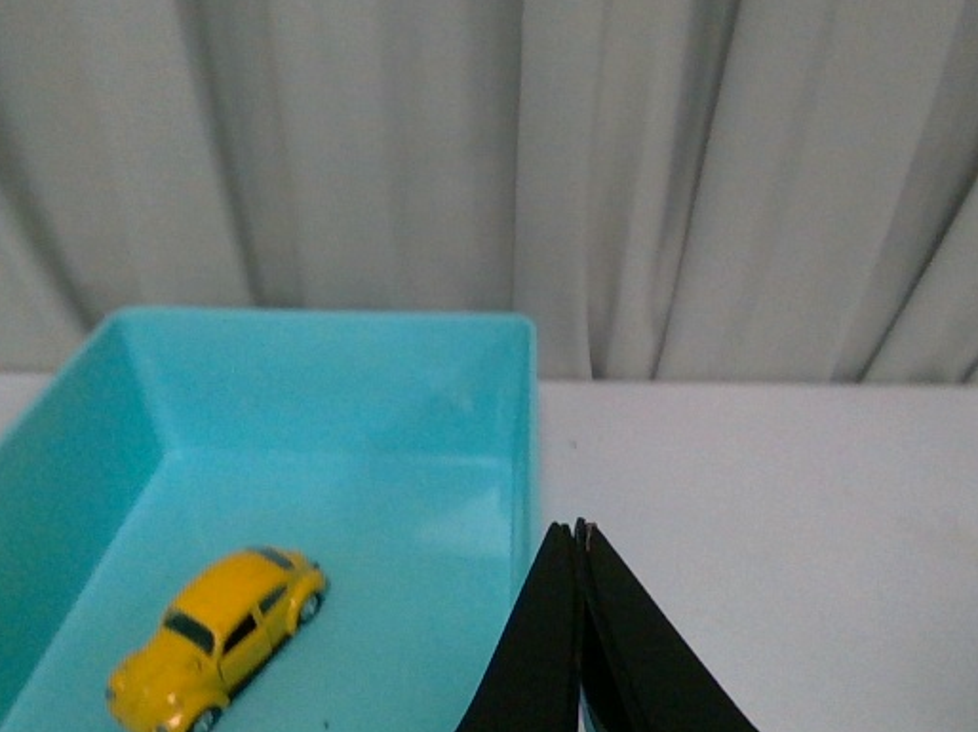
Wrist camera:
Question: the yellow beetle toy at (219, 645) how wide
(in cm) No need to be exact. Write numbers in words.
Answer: five centimetres

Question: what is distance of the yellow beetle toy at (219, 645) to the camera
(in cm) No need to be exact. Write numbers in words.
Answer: thirty-one centimetres

